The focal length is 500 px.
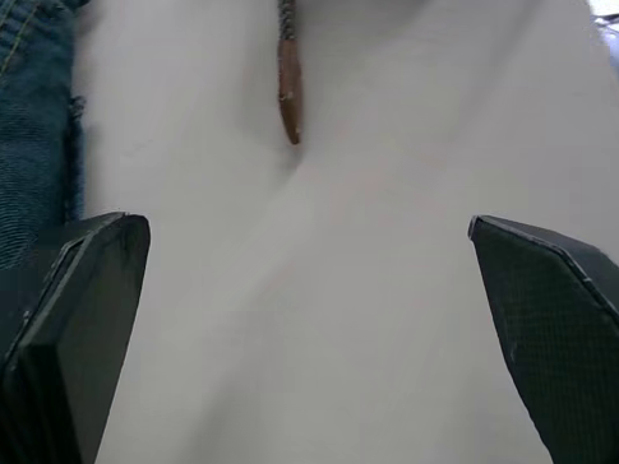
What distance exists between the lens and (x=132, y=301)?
91 mm

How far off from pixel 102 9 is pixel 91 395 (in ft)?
0.81

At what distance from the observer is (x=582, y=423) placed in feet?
0.23

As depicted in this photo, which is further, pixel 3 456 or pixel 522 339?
pixel 522 339

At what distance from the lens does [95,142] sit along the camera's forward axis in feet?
0.71

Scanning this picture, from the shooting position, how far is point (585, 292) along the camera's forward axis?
2.71 inches

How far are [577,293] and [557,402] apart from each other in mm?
18

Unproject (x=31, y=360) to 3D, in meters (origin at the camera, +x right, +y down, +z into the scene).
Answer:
(-0.032, 0.015, 0.056)

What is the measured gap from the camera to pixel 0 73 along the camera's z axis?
7.46 inches

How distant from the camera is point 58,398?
0.06 meters

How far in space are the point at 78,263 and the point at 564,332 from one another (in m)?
0.07

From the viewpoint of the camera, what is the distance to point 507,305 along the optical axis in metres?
0.09

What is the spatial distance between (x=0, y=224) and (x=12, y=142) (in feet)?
0.12

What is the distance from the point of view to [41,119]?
197 mm

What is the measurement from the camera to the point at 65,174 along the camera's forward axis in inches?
7.95

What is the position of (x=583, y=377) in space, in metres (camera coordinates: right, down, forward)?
(0.037, 0.020, 0.070)

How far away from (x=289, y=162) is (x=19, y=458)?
0.16 meters

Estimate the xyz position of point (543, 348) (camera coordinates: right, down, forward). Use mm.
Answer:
(36, 18, 79)

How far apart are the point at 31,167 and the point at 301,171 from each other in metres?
0.10
